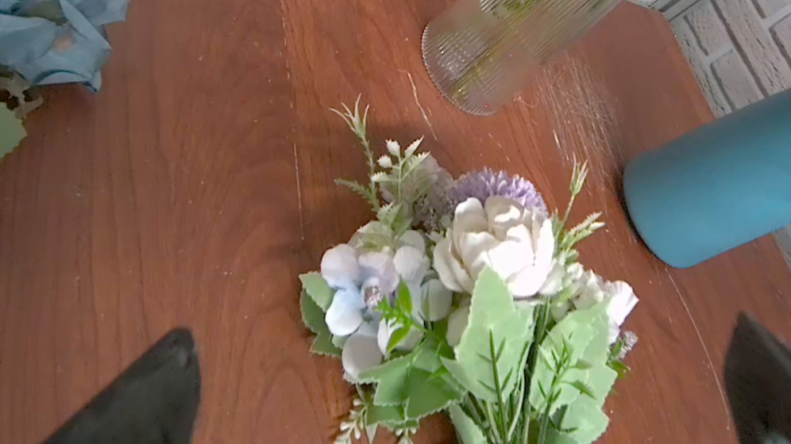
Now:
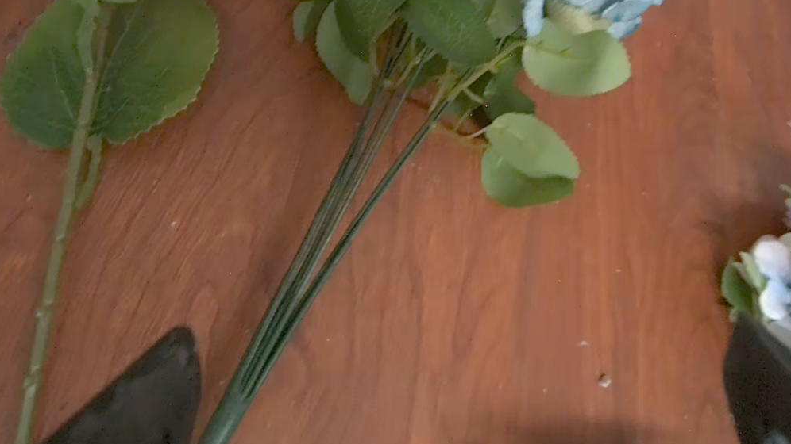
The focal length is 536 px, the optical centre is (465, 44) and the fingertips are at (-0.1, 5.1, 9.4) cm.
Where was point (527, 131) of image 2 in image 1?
out of view
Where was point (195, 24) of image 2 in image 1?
out of view
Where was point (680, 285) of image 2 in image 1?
[243, 342]
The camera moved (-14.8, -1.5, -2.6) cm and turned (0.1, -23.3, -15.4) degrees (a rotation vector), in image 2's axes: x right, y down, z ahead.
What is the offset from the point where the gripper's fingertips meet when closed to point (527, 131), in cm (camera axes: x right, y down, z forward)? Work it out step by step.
In image 1: out of view, so can't triangulate
Depth ≈ 25.3 cm
Right of the camera ≈ 2.9 cm
Down from the camera ≈ 3.8 cm
Offset = (right, down, depth) - fingertips = (2.9, 3.8, 25.3) - (-0.1, 5.1, 9.4) = (3.0, -1.3, 15.9) cm
If I closed now, would that point be between the fingertips? no
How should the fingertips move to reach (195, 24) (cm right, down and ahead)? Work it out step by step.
In image 1: out of view, so can't triangulate
Depth ≈ 21.9 cm
Right of the camera = (x - centre x) * depth / focal length = (195 - 465) * 21.9 / 536 = -11.0 cm
Down from the camera = (y - centre y) * depth / focal length = (24 - 44) * 21.9 / 536 = -0.8 cm
Offset = (right, down, depth) - fingertips = (-11.0, -0.8, 21.9) - (-0.1, 5.1, 9.4) = (-10.9, -5.9, 12.5) cm
If I closed now, would that point be between the fingertips? no
